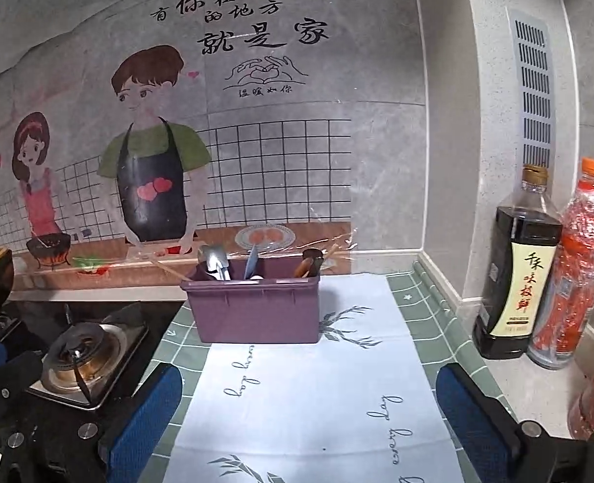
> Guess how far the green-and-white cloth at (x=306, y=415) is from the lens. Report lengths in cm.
29.6
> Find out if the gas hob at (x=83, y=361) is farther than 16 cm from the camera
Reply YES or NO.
YES
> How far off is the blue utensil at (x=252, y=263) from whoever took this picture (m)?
0.434
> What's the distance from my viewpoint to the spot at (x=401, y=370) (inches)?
13.6
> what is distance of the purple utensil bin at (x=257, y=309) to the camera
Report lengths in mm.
401
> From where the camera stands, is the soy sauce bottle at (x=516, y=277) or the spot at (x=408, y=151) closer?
soy sauce bottle at (x=516, y=277)
